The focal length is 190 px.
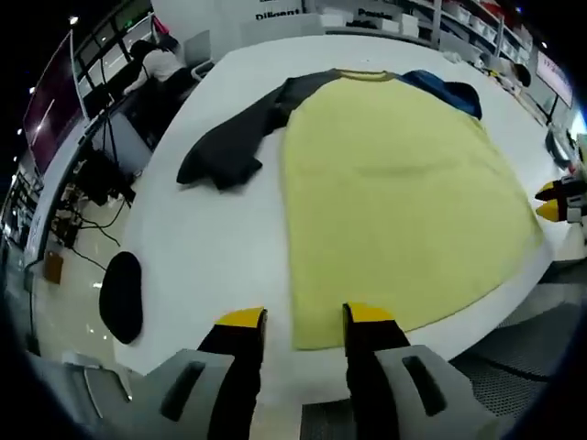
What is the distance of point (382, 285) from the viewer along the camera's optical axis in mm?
123

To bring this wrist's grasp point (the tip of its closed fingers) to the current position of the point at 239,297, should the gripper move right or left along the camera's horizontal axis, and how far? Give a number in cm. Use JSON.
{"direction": "left", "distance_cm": 4.1}

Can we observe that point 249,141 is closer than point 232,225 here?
No

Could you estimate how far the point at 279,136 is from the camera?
0.20m

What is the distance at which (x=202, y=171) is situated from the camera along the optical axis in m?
0.17

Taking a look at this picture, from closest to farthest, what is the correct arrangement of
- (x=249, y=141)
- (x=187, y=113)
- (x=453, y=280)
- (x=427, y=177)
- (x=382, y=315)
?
1. (x=382, y=315)
2. (x=453, y=280)
3. (x=427, y=177)
4. (x=249, y=141)
5. (x=187, y=113)

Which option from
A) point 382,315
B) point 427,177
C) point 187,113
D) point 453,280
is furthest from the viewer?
point 187,113

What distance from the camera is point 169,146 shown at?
8.67 inches

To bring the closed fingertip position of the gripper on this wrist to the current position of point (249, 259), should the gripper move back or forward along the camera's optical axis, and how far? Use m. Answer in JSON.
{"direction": "forward", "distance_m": 0.020}

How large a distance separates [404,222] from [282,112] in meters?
0.18

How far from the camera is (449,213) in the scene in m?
0.14

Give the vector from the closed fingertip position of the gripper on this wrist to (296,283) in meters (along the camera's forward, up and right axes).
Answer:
(0.007, 0.005, 0.002)

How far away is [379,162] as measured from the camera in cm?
16.7

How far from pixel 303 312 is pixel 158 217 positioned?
0.568 ft

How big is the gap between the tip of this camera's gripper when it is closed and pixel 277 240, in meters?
0.04

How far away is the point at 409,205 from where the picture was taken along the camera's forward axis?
146 millimetres

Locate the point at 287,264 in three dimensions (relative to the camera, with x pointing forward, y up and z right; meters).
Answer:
(0.140, -0.033, -0.007)

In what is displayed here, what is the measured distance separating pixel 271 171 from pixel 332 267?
10.3cm

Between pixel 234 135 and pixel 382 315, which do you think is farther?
pixel 234 135

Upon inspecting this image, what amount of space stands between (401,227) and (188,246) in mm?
181

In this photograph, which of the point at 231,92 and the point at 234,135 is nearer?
the point at 234,135

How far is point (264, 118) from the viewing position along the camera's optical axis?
198mm

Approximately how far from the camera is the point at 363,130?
0.19 m

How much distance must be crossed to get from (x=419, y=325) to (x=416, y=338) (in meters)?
0.01

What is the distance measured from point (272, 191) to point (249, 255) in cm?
5.9

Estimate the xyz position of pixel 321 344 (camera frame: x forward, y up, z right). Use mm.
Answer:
(112, -85, 16)

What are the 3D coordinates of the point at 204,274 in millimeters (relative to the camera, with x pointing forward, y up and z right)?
(142, -45, -77)
